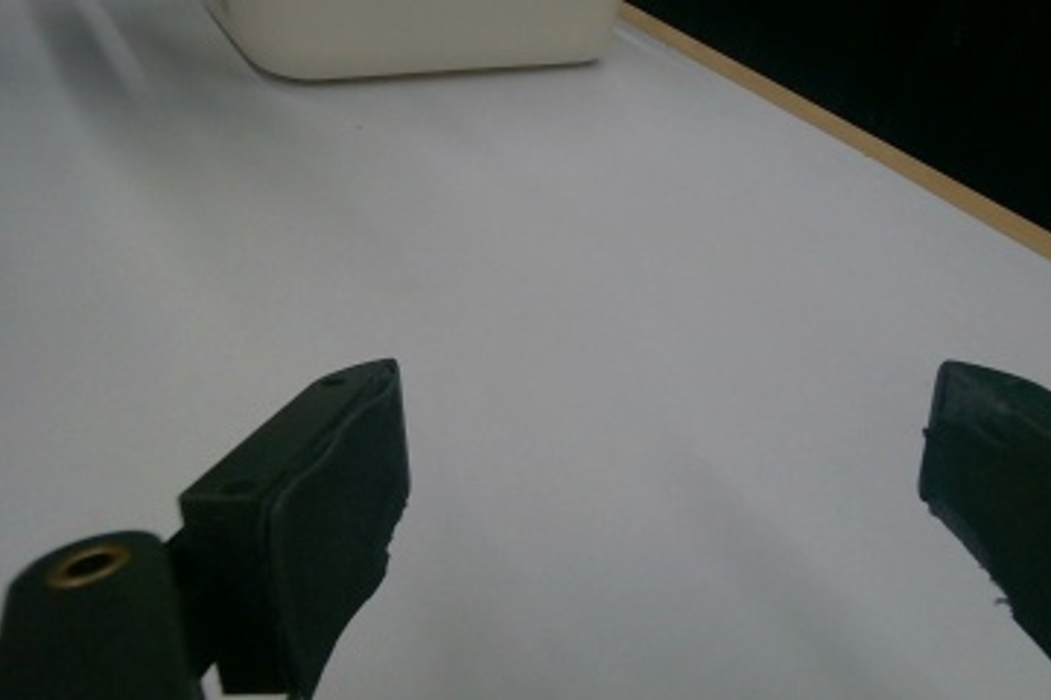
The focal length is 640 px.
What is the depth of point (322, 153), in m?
0.300
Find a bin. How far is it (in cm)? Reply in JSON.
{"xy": [416, 33], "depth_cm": 35.8}
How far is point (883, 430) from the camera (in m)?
0.232
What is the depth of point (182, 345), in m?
0.200
